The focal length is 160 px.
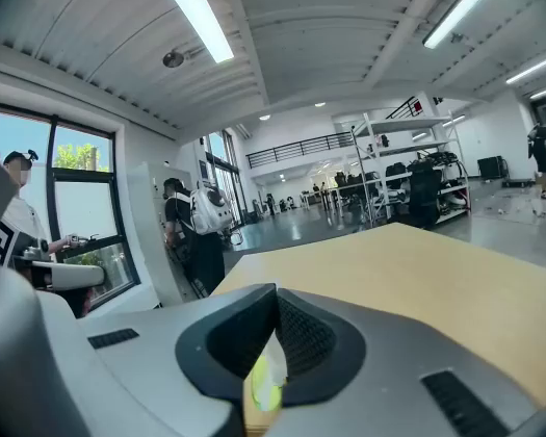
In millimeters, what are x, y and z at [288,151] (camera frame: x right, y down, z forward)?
(434, -1899, 4195)

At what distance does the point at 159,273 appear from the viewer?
1.612 m

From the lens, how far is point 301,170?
4.499m

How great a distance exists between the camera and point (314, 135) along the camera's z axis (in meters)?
4.060

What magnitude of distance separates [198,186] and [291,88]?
97.12 inches

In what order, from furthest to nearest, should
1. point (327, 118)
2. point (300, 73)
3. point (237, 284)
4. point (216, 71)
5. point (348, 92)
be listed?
point (327, 118), point (348, 92), point (300, 73), point (216, 71), point (237, 284)

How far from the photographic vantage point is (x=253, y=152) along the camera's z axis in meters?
4.313

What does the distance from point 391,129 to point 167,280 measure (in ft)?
12.558

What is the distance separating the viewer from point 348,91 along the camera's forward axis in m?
2.028

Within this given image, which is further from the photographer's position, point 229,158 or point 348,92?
point 229,158

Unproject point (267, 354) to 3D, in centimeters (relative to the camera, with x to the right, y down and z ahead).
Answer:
(-1.4, 30.6, 29.5)

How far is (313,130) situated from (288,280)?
4567 mm

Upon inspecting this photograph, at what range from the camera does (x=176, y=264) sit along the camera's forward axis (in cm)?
166.1

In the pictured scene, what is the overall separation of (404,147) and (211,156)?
161.06 inches

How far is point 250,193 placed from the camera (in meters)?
4.356

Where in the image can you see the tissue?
(264,380)

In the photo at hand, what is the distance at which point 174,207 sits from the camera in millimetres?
1346

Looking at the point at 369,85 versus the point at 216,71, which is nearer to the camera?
the point at 216,71
